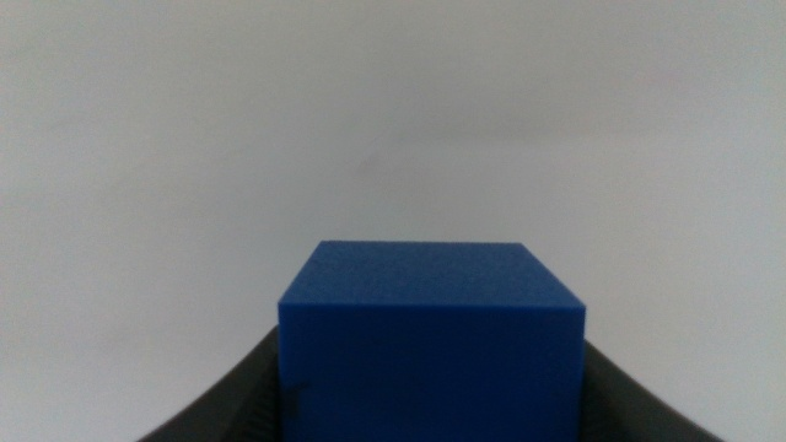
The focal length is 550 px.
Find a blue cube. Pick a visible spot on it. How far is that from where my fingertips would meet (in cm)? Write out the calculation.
Where the fingertips would meet: at (424, 367), depth ≈ 11.9 cm
Blue cube: at (432, 327), depth ≈ 10.5 cm
Ahead = object depth - fingertip depth = 10.5 - 11.9 = -1.4 cm
Right of the fingertips ≈ 0.1 cm
Down from the fingertips ≈ -1.1 cm
Straight-line distance = √(ahead² + right² + down²) = √((-1.4)² + 0.1² + (-1.1)²) = 1.8 cm
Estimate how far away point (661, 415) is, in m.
0.082
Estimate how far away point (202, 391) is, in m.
0.245
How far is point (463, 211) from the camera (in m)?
0.239
